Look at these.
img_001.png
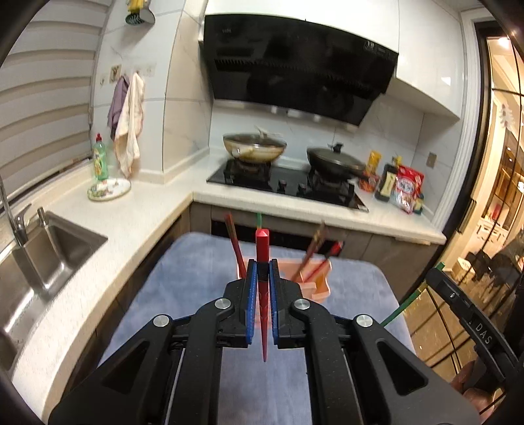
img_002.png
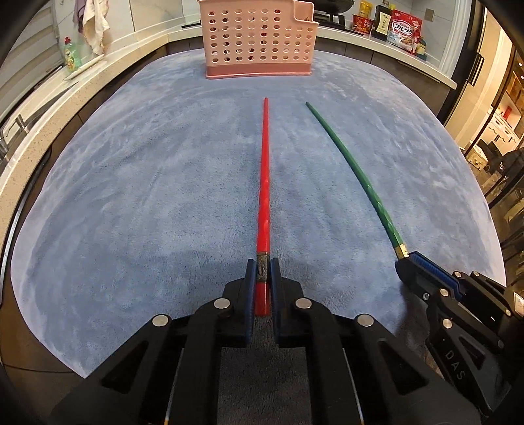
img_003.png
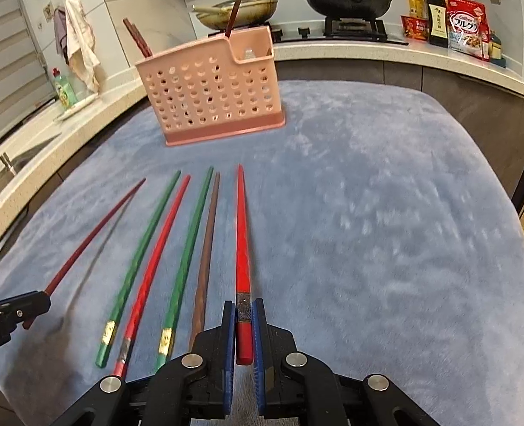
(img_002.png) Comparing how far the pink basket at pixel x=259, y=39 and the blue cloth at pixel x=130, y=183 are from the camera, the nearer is the blue cloth.
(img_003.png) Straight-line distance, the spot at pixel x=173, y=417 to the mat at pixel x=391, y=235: 8.0 inches.
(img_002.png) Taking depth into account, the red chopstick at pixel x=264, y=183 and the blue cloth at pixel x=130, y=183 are 4.9 inches apart.
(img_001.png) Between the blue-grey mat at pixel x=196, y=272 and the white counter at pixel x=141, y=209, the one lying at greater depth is the white counter.
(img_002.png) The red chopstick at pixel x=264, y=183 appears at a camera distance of 6.2 inches.
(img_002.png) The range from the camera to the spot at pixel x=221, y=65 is 10.1 inches.
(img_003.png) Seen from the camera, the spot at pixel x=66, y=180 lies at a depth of 16.0 inches.
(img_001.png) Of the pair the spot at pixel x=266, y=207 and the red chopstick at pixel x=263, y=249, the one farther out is the spot at pixel x=266, y=207.
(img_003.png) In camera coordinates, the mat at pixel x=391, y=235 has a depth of 7.9 inches.
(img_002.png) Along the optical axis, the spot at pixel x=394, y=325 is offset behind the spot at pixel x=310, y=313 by 1.4 inches.
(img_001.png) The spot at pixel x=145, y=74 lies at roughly 22.0 inches from the camera.
